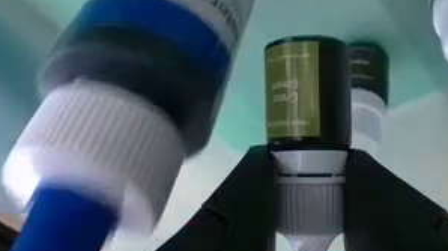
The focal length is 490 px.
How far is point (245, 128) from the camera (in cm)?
21.9
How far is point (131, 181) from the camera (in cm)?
8.2
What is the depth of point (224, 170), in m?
0.247
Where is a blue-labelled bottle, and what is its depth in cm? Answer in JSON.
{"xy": [142, 57], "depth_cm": 8.9}
